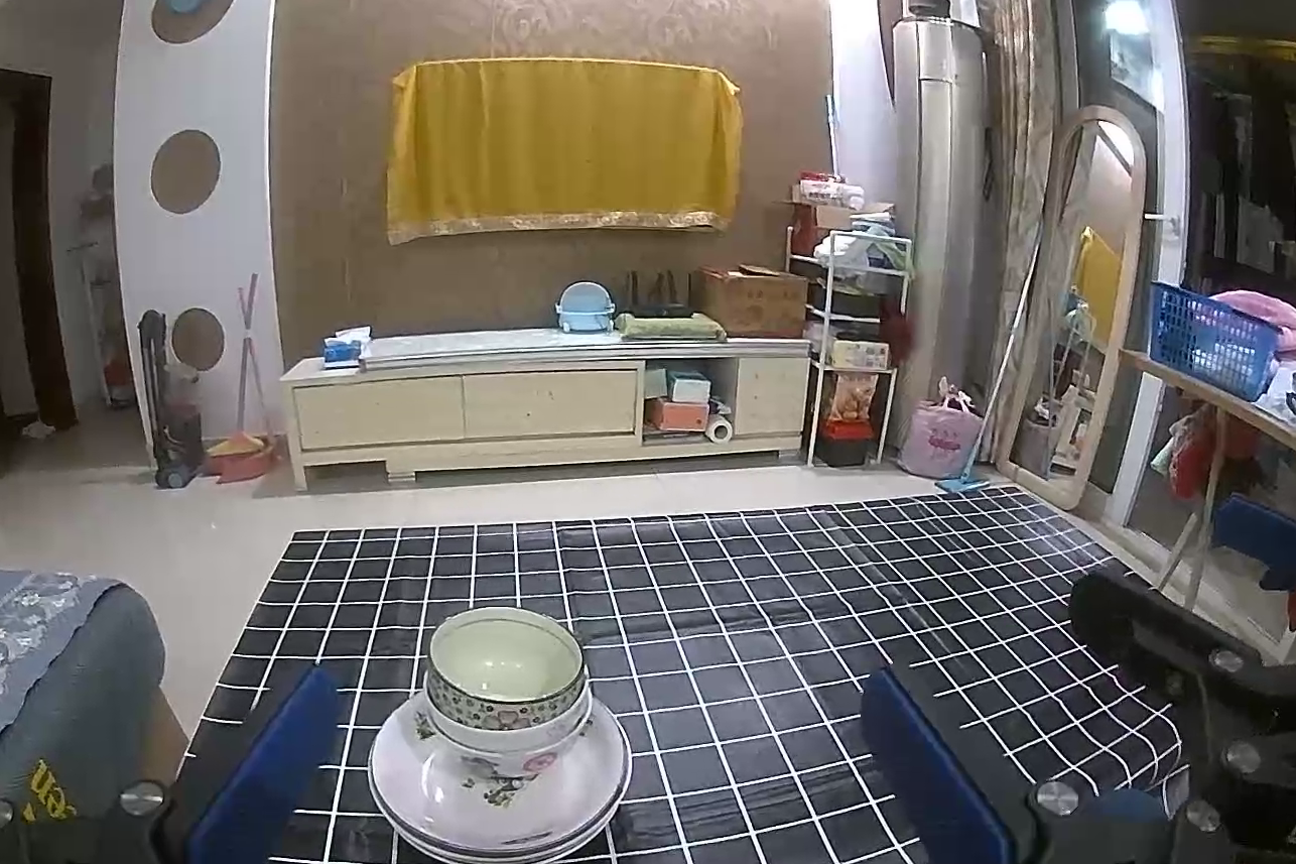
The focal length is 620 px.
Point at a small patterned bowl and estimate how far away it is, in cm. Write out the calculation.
Pixel: (505, 668)
Endpoints: (426, 669), (585, 669)
Apparent size = 585 - 426 = 159 px
Actual size ≈ 10.6 cm
Distance = focal length · actual size / apparent size = 620 · 10.6 / 159 = 41.3 cm
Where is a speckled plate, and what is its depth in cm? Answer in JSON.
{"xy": [448, 805], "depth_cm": 40.4}
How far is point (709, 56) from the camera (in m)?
1.894
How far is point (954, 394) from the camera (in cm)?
203.0
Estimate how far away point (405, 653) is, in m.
0.586
